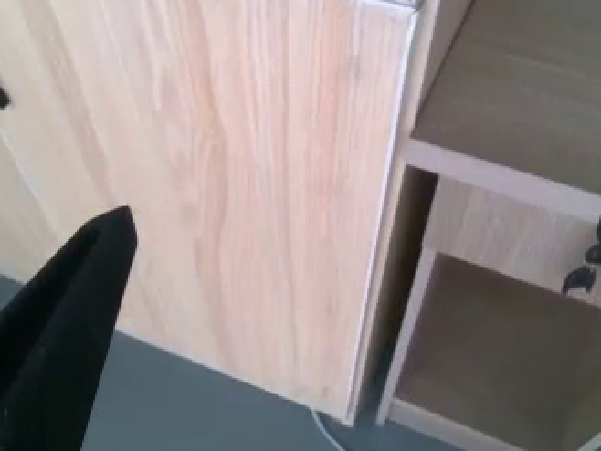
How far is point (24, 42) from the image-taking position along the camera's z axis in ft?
1.79

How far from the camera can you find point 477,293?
1038 millimetres

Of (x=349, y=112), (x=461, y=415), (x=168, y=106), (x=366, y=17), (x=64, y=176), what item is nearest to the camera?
(x=366, y=17)

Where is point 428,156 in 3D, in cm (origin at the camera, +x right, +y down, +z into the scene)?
(10.0, -5.3, 47.1)

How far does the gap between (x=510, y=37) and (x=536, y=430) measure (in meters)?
0.61

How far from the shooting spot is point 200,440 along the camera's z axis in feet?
3.31

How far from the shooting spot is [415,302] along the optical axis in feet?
2.27

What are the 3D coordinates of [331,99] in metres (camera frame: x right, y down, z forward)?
(0.025, -0.094, 0.461)

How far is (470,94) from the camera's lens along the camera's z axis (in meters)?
0.50

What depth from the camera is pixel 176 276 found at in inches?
30.89

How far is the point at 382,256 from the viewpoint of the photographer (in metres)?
0.60

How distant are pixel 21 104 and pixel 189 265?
0.26 m

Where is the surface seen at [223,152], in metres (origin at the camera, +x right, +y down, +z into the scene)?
(-0.067, -0.065, 0.553)

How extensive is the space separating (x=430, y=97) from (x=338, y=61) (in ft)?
0.33

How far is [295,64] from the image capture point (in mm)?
449

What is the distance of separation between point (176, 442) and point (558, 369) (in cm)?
63.2

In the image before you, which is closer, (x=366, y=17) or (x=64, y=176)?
(x=366, y=17)

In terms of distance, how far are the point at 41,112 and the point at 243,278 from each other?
0.919 feet

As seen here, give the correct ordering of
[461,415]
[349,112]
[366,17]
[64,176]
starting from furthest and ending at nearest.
[461,415]
[64,176]
[349,112]
[366,17]

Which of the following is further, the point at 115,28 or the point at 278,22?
the point at 115,28

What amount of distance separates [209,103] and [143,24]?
0.257 feet

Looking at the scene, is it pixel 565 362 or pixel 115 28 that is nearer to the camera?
pixel 115 28

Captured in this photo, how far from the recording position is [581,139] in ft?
1.53
